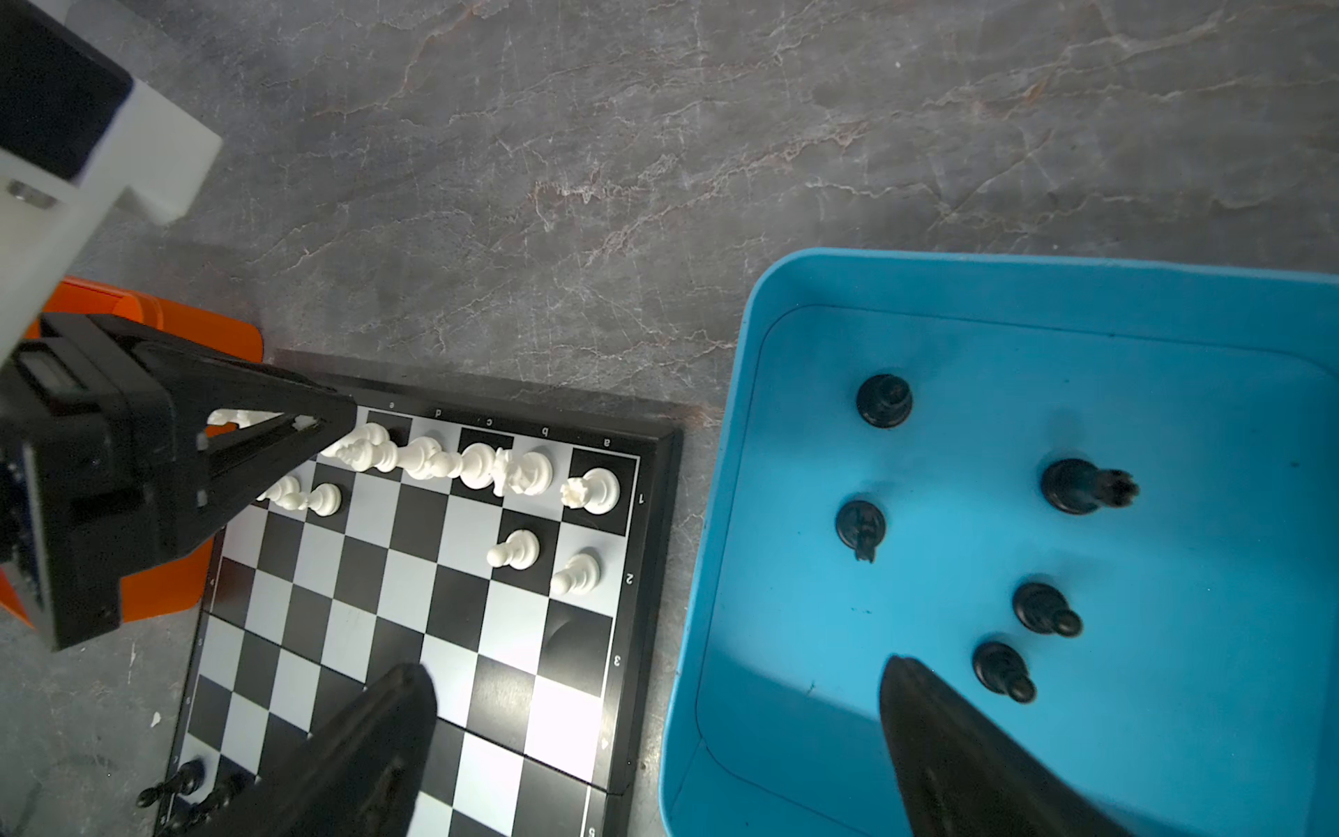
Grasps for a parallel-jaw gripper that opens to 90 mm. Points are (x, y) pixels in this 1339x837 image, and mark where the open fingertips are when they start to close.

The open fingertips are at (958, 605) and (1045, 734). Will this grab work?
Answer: Yes

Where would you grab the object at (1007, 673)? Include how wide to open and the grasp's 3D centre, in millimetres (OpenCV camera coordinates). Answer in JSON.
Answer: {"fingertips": [[963, 627], [1036, 711]], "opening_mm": 30, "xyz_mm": [118, 81, 160]}

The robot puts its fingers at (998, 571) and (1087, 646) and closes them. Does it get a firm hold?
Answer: Yes

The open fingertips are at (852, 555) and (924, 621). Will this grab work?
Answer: No

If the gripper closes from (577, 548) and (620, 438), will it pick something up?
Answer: Yes

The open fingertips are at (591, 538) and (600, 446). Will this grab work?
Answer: Yes

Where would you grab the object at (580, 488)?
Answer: [[559, 480], [632, 496]]

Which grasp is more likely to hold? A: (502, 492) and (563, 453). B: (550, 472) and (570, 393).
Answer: A

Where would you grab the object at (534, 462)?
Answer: [[529, 518], [532, 428]]

